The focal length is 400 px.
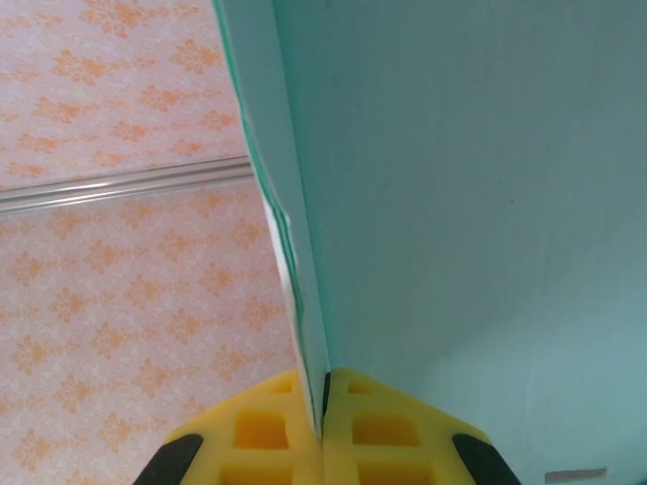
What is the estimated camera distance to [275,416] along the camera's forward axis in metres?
0.071

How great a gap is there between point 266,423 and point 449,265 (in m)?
0.048

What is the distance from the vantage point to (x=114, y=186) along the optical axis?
0.696 meters

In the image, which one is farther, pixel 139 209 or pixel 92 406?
pixel 139 209

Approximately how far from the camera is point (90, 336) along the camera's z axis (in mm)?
658

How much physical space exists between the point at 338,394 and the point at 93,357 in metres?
0.704

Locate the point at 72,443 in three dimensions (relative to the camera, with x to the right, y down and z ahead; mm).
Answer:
(-385, 308, 621)

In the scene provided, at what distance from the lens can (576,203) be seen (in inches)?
3.37

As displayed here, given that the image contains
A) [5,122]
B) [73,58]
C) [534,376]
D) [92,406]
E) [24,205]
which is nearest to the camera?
[534,376]

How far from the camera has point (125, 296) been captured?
2.224ft

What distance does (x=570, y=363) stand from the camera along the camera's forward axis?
0.339 ft

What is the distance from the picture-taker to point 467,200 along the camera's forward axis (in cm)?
8.1

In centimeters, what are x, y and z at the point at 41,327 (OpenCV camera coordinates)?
(-45.9, 13.8, 65.5)

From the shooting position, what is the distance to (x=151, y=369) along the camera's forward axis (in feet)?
2.149

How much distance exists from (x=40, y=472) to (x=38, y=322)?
0.223 meters

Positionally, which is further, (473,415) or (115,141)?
(115,141)

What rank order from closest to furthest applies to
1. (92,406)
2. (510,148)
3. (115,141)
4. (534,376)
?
(510,148), (534,376), (115,141), (92,406)

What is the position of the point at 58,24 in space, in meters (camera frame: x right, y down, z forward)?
(-0.249, -0.205, 0.374)

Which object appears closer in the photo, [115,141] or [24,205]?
[115,141]

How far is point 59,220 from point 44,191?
0.053m

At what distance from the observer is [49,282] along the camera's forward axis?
0.672 meters

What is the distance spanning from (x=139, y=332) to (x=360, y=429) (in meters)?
0.682

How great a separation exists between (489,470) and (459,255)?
42mm
